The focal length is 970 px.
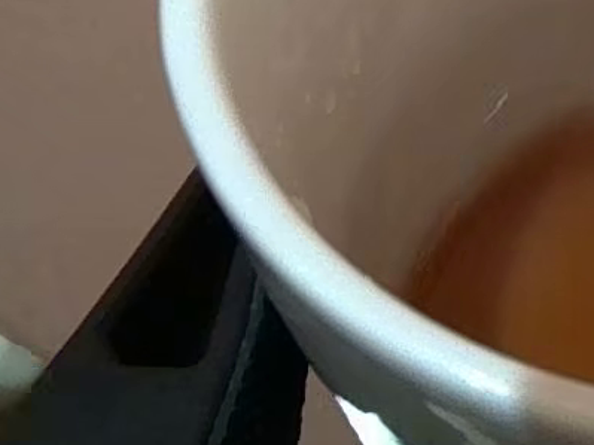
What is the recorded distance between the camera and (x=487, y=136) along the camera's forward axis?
0.144m

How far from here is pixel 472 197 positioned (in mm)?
147

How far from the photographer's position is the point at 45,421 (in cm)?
8.2

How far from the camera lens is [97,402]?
83 mm

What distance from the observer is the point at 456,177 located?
0.478 feet
